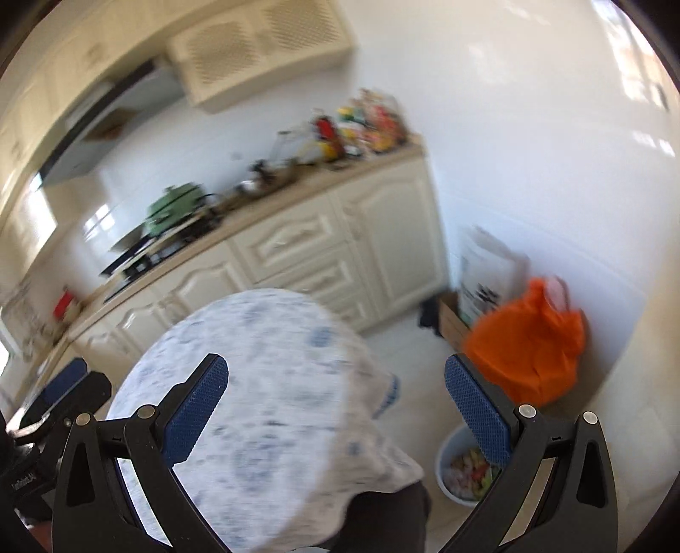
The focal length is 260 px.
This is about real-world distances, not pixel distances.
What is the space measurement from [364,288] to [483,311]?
1.708ft

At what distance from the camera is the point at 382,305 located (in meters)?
1.197

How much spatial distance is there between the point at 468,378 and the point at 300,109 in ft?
4.868

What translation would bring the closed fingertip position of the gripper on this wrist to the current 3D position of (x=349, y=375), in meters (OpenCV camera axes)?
(0.018, 0.077, 0.169)

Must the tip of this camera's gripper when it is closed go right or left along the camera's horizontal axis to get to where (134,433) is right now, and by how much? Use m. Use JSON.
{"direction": "left", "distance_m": 0.058}

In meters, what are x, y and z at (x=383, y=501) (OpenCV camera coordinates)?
(0.074, 0.329, 0.282)

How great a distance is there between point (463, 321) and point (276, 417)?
82.8cm

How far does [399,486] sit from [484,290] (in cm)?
64.1

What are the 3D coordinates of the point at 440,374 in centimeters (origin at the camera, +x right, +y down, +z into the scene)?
(44.0, 39.1, 97.8)

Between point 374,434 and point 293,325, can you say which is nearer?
point 374,434

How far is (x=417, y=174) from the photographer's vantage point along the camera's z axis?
0.938 m

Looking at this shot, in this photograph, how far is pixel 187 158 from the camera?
3.845 ft

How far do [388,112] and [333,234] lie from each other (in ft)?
1.820

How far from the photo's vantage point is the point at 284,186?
40.97 inches

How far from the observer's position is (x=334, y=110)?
1.235 metres

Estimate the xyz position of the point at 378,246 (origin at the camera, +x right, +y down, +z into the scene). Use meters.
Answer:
(0.178, -0.135, 1.047)

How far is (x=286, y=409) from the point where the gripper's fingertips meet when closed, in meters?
0.204

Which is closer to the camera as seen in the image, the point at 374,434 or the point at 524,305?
the point at 374,434

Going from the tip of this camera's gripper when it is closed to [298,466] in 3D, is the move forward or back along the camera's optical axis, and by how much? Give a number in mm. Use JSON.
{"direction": "forward", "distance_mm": 89}

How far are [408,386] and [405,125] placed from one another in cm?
107.8

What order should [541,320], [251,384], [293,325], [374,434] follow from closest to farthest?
1. [374,434]
2. [251,384]
3. [293,325]
4. [541,320]

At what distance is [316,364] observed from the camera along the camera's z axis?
0.331 metres

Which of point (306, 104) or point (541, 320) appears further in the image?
point (306, 104)

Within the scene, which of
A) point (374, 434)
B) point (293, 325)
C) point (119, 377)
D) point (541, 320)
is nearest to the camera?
point (374, 434)

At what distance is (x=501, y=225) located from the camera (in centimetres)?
67.9

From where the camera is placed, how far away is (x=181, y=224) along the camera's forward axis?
933mm

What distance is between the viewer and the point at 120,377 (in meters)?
1.067
